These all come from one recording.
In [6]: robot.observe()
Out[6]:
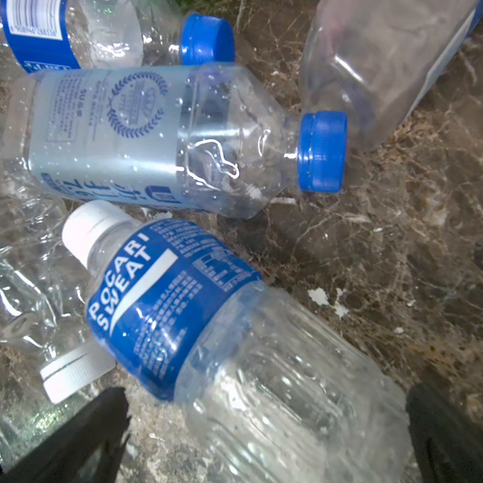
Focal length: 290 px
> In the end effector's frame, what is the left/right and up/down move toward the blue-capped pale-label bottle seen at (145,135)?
left: 47 mm, up: 68 mm
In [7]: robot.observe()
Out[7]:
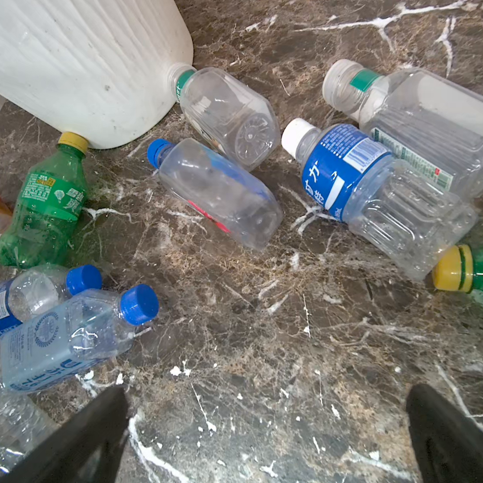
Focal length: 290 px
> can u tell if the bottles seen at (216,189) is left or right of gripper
left
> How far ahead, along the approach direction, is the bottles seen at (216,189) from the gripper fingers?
about 180 mm
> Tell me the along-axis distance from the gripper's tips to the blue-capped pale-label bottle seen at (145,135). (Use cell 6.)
about 61 mm
